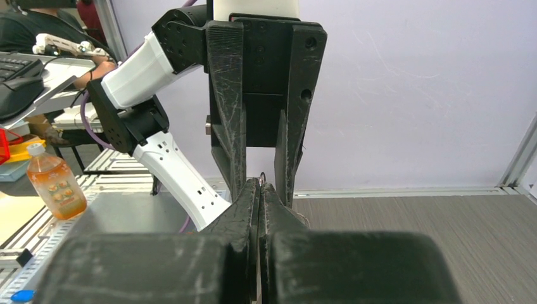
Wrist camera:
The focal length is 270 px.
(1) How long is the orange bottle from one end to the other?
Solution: 0.199 m
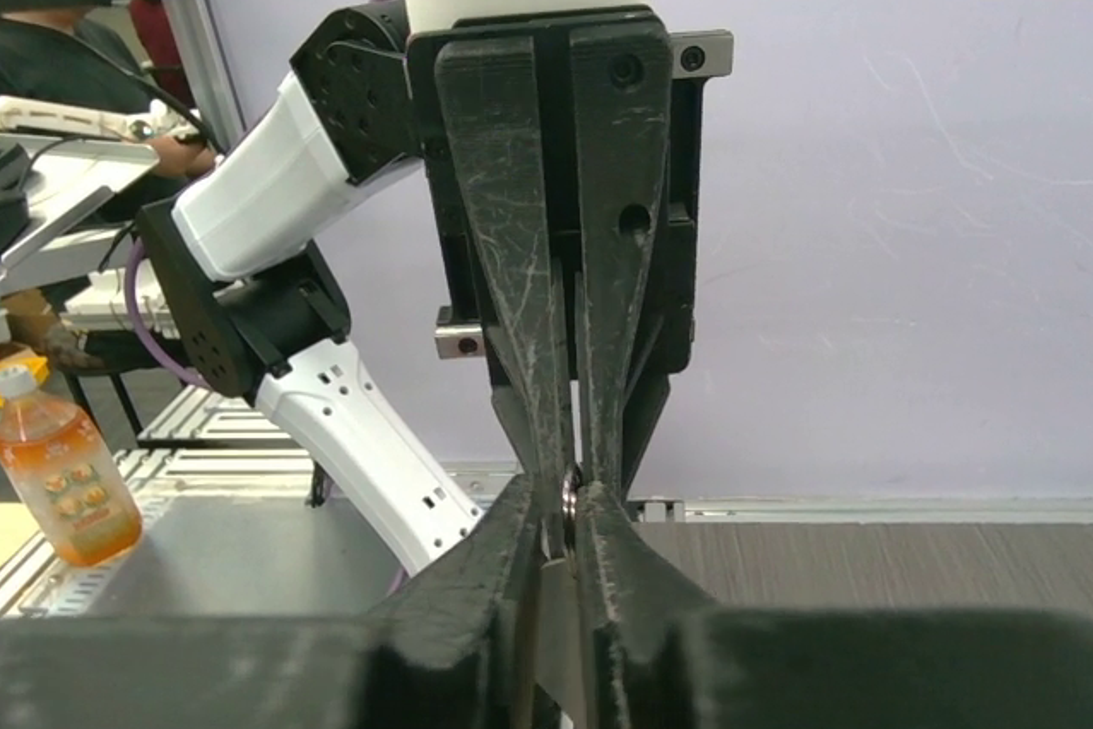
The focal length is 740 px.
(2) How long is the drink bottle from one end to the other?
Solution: 0.200 m
